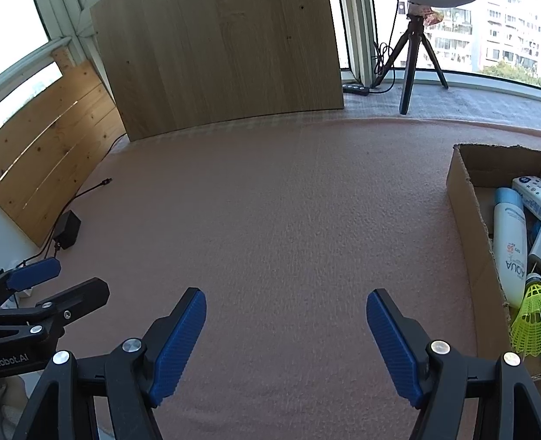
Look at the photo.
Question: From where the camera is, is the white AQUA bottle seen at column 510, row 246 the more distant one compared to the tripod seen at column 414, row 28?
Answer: No.

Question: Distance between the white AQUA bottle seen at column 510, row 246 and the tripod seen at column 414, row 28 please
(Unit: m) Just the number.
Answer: 0.422

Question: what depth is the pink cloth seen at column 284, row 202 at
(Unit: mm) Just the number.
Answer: 344

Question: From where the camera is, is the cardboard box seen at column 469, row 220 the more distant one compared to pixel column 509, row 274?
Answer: Yes.

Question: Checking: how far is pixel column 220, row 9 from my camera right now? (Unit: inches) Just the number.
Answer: 15.3

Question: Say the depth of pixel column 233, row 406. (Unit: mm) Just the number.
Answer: 198

